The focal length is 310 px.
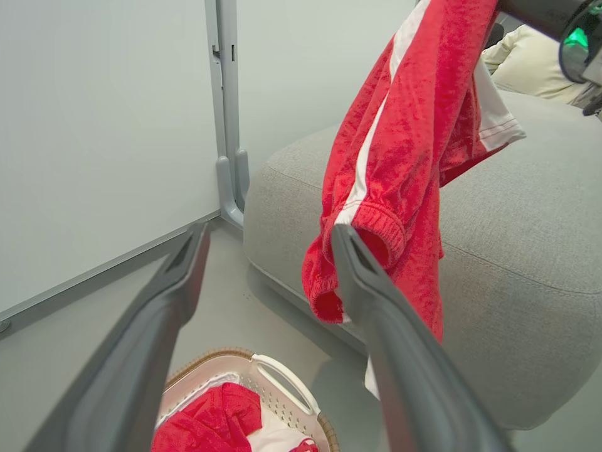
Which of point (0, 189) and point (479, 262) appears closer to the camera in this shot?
point (479, 262)

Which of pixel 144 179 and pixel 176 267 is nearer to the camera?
pixel 176 267

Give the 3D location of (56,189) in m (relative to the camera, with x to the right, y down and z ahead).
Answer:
(-0.489, -0.075, 0.556)

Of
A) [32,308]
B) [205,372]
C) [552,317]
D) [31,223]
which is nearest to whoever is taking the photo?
[552,317]

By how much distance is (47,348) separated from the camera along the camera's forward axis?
58.1 centimetres

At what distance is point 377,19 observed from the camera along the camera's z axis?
118.3cm

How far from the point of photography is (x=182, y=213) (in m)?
0.829

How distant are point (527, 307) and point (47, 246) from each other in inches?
32.55

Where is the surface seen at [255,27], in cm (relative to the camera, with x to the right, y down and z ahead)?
(-11.5, -51.1, 78.4)

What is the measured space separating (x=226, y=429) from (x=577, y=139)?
3.009 feet

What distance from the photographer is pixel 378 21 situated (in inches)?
46.71

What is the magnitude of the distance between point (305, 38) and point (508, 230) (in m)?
0.810

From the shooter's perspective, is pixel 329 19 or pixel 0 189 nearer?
pixel 0 189

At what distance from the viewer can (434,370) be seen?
66 mm

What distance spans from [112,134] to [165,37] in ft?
0.758

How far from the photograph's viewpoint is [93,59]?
52.9 cm

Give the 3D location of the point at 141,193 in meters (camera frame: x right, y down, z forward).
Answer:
(-0.385, -0.081, 0.707)

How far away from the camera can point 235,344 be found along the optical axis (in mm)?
644

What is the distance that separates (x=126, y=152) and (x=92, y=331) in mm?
413

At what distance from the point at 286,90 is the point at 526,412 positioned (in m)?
0.931

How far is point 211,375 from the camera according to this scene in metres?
0.458

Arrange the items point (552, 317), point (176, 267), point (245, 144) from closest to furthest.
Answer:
1. point (176, 267)
2. point (552, 317)
3. point (245, 144)

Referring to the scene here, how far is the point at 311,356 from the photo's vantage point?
64.5 cm
